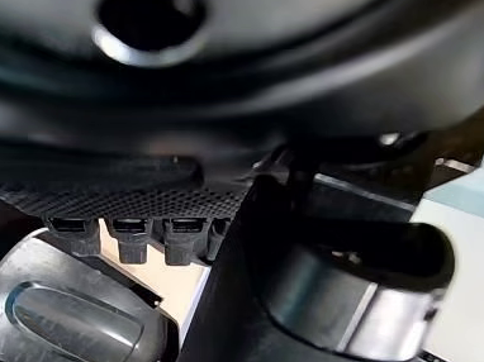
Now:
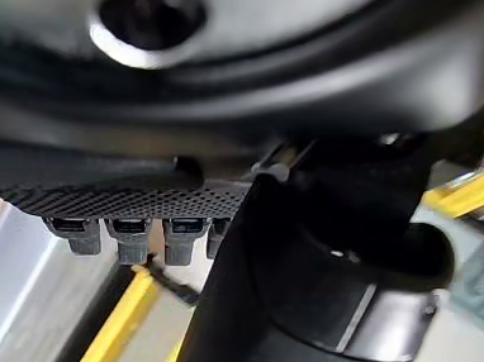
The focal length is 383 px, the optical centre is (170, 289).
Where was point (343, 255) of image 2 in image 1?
on the gripper
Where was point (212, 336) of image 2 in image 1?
on the gripper
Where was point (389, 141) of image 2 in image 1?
on the gripper
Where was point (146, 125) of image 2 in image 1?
on the gripper
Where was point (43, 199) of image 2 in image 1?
on the gripper
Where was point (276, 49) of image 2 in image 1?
on the gripper
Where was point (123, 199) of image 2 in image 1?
on the gripper
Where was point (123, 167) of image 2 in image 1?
on the gripper
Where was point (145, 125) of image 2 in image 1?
on the gripper
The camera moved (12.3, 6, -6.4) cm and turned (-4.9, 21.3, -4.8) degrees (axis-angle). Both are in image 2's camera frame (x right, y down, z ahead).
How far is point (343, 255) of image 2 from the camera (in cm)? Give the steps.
Same point in image 1: it moves with the camera, so can't triangulate
Depth by eye ≈ 5.5 cm
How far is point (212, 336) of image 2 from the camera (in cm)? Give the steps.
Same point in image 1: it moves with the camera, so can't triangulate
Depth by eye ≈ 7.1 cm
